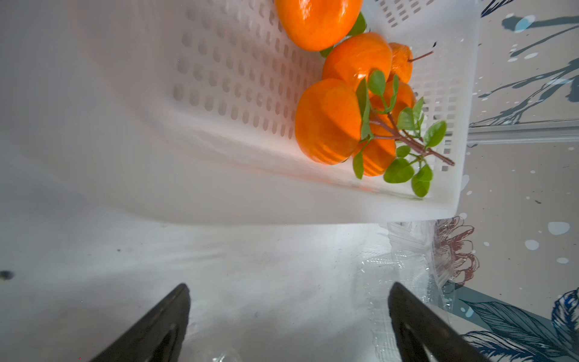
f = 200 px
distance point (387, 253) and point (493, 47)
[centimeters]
36.9 centimeters.
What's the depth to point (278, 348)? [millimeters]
208 millimeters.
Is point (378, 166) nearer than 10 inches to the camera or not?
Yes.
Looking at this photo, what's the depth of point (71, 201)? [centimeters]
10.2 centimeters.
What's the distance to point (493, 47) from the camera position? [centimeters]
33.3 centimeters.
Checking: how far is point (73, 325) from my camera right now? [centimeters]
10.6 centimeters.
